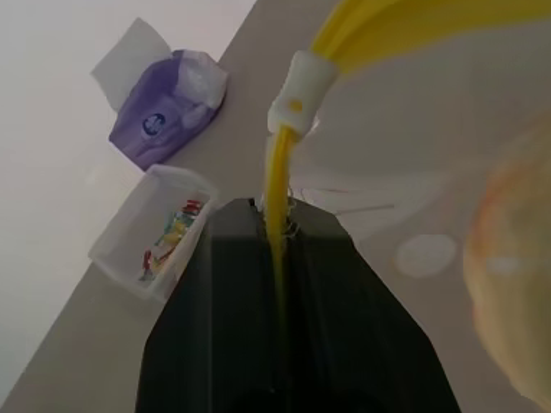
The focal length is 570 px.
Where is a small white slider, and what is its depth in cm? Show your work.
Position in the image: (311, 78)
Endpoints: (289, 125), (319, 57)
Size in pixels = √((319 − 289)² + (125 − 57)²) = 74 px
True size ≈ 1.1 cm
Depth = focal length × true size ÷ size in pixels = 570 × 1.1 ÷ 74 = 8.5 cm
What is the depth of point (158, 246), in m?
0.504
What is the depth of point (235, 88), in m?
0.637
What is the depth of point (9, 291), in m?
0.809
